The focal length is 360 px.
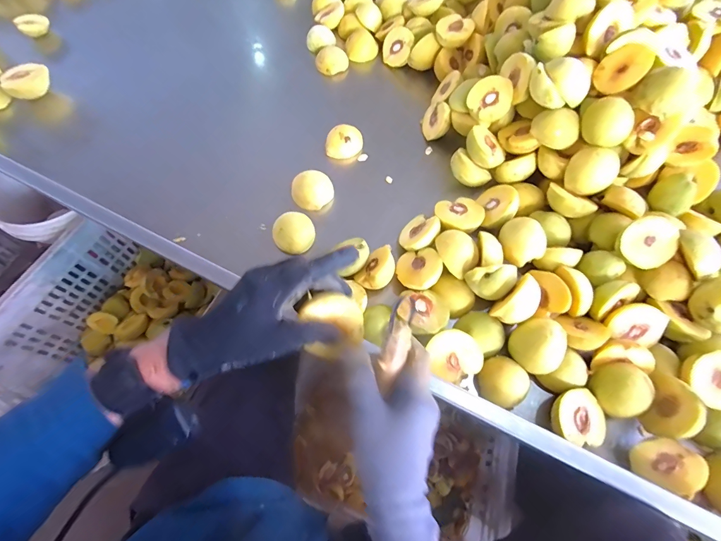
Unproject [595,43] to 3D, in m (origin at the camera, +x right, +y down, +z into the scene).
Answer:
(0.330, -0.320, 0.512)

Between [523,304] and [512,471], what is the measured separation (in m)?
0.26

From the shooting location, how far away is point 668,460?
0.38m

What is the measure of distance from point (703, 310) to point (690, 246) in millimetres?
76

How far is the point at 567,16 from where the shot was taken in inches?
20.06

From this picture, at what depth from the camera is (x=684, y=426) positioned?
15.00 inches

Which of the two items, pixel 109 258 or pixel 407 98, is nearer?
pixel 407 98

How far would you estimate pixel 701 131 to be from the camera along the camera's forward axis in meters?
0.51

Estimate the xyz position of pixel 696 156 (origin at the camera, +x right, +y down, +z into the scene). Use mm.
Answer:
(467, -159, 507)

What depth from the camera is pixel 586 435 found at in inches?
15.73

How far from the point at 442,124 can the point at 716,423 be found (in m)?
0.53

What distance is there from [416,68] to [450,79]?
0.09m

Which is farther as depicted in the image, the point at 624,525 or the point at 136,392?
the point at 624,525

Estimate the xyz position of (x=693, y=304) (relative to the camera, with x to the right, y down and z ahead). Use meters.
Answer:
(0.400, 0.040, 0.438)

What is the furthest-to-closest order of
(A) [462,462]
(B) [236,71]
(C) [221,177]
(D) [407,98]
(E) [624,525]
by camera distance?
(C) [221,177] → (B) [236,71] → (D) [407,98] → (A) [462,462] → (E) [624,525]

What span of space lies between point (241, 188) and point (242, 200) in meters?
0.04

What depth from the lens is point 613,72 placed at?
1.606 feet

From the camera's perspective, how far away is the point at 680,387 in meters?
0.40

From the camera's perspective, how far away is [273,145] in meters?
1.29

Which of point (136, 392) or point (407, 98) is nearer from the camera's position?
point (136, 392)

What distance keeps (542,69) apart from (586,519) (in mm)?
515

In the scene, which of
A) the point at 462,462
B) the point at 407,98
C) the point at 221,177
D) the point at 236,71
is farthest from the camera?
the point at 221,177

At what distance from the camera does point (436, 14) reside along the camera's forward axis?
70.0cm
